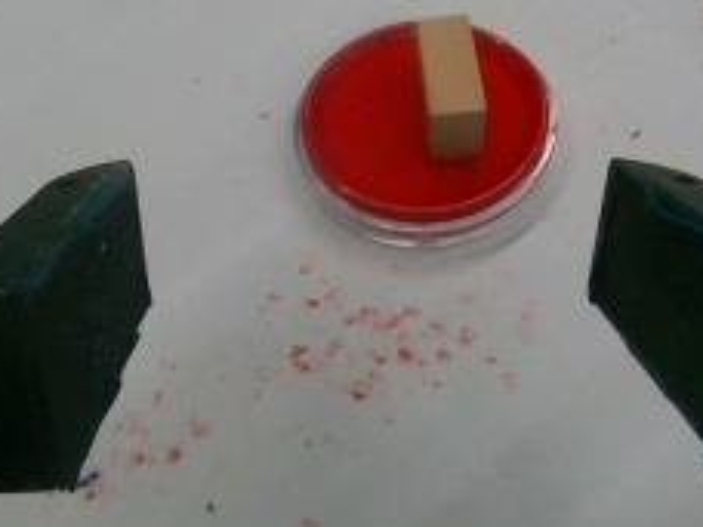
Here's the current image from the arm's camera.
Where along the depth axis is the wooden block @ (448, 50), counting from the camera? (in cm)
19
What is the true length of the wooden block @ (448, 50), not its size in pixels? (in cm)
4
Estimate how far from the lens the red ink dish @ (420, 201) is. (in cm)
19
